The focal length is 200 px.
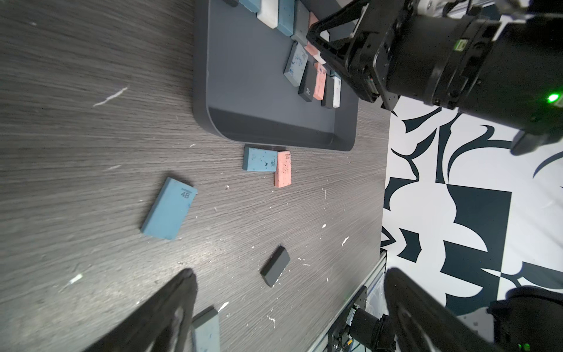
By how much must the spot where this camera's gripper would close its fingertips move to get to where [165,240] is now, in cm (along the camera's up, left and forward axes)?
(-0.7, 10.5, 7.4)

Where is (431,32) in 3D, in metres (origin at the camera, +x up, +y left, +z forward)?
(0.084, -0.095, 0.128)

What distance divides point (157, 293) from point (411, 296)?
3.82 inches

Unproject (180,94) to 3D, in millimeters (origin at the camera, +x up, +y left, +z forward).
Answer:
(60, 91, 168)

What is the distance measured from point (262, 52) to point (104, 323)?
0.268 metres

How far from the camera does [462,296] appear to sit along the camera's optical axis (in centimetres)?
59.6

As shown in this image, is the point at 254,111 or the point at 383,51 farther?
the point at 254,111

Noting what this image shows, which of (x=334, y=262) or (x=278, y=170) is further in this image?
(x=334, y=262)

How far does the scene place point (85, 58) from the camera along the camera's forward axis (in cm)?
12.5

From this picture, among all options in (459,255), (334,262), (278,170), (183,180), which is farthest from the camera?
(459,255)

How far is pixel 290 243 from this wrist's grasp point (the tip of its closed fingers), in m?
0.215

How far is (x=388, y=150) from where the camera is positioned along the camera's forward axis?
0.699 meters

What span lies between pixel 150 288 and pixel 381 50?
0.250 meters

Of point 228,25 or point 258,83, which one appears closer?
point 228,25

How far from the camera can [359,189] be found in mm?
496

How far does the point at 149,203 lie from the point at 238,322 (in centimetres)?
17.6

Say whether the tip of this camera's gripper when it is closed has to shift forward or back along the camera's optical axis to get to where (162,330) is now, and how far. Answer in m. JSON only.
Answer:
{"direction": "back", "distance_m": 0.018}

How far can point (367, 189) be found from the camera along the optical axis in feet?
1.770

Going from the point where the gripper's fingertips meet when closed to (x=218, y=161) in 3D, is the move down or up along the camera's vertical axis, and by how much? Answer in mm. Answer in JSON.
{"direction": "up", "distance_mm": 58}

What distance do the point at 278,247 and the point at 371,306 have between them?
0.562 m

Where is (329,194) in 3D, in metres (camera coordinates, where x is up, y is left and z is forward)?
(-0.046, -0.083, 0.381)

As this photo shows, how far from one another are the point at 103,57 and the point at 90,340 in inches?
7.23

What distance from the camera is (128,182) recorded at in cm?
14.7

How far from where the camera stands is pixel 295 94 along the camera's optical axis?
278 millimetres

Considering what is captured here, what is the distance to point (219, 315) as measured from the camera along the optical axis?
0.216 meters

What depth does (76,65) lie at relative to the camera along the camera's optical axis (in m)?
0.122

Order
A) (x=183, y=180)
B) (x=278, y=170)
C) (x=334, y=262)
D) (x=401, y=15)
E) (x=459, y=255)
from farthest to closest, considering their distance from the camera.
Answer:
1. (x=459, y=255)
2. (x=334, y=262)
3. (x=278, y=170)
4. (x=183, y=180)
5. (x=401, y=15)
